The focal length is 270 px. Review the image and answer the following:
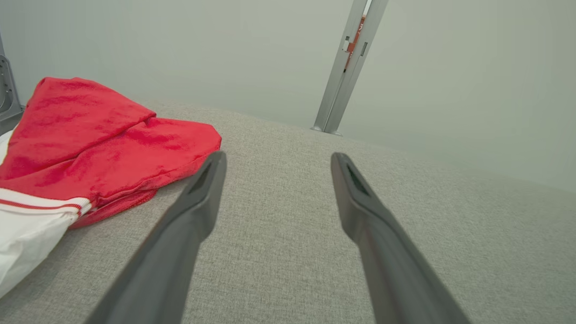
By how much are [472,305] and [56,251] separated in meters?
0.34

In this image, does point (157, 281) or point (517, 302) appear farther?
point (517, 302)

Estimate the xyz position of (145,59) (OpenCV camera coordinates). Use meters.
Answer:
(-0.405, -0.291, 0.698)

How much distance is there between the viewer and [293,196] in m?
0.29

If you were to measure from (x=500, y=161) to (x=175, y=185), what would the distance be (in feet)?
3.13

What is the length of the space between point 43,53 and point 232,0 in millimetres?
600

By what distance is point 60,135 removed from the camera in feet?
0.73

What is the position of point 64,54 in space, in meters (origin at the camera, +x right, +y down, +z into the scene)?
(-0.655, -0.315, 0.694)

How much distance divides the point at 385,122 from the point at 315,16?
0.36 metres

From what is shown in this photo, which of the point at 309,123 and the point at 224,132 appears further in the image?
the point at 309,123

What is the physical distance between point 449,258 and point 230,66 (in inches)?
25.34

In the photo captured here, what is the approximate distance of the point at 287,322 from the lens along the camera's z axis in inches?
7.51

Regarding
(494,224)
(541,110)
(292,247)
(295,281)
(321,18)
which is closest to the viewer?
(295,281)

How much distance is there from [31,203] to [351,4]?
2.260 ft

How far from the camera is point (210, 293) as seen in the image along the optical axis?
19.1 cm

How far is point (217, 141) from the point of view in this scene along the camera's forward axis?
28.8 centimetres

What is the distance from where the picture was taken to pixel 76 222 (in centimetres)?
19.5

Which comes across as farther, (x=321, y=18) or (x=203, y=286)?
(x=321, y=18)

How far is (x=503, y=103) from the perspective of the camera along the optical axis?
73.2cm

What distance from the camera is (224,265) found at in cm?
21.0

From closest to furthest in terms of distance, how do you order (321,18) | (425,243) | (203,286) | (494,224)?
(203,286)
(425,243)
(494,224)
(321,18)

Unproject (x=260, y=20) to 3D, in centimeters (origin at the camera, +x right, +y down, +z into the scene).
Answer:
(-6.8, -35.7, 63.8)

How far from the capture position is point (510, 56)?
66.5 cm
